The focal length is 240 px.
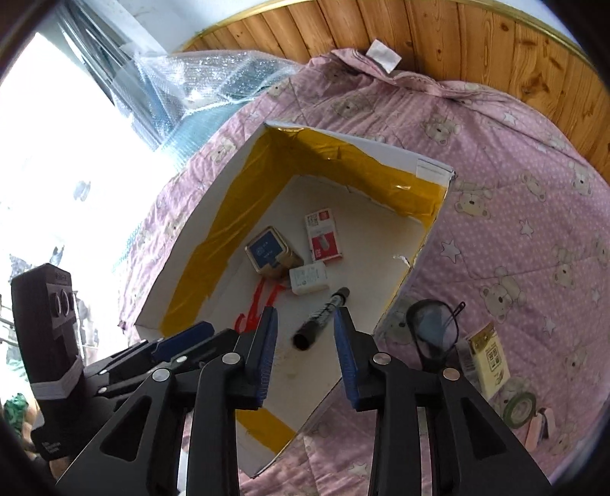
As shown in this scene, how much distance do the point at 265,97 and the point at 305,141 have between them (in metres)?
0.269

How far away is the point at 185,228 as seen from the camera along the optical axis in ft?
0.801

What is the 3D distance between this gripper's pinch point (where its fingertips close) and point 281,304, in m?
0.171

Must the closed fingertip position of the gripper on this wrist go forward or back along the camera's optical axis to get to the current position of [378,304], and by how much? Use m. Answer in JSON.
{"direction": "forward", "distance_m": 0.125}

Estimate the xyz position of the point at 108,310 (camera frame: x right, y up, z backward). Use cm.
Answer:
(-54.8, -16.4, -47.7)

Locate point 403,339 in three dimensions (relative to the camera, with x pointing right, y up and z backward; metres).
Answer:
(0.112, -0.097, -0.232)

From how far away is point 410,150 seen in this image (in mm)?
298

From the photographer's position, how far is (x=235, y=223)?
30.0 centimetres

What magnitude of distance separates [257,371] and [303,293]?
0.211m

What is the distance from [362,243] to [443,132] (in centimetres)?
22.5

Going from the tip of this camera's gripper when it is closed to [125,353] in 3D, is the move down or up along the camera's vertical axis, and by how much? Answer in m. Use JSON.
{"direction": "down", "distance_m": 0.050}

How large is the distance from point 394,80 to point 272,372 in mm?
515

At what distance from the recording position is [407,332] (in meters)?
0.232

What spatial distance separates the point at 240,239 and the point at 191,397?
10.71 inches

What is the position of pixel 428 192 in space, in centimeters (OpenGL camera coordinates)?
(12.2, 5.8, -20.0)

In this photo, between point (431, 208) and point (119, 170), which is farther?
point (119, 170)

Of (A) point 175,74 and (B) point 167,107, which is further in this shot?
(B) point 167,107

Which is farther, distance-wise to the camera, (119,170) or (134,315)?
(119,170)

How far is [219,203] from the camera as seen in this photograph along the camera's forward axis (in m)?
0.267

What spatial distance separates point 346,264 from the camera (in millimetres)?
285

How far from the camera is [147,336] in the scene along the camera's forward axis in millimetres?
228

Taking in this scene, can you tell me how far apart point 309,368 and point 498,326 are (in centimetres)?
23.4

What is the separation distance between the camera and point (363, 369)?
0.241 feet

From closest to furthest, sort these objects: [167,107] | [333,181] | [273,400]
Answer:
[273,400]
[333,181]
[167,107]

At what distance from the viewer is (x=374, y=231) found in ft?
0.936

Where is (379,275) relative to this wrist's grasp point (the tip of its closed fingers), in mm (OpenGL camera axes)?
(90, 10, -136)

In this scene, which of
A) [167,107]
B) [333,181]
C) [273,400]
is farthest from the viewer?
[167,107]
